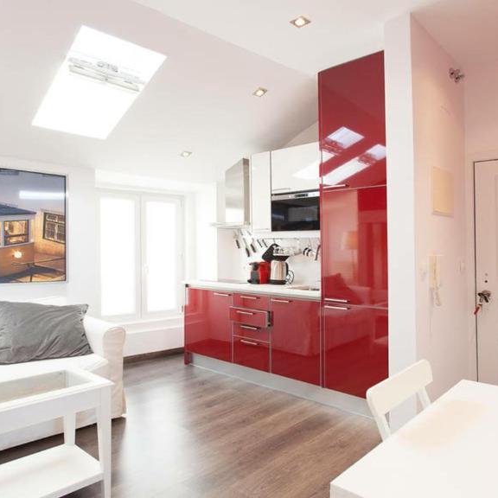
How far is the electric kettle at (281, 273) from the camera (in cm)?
410.2
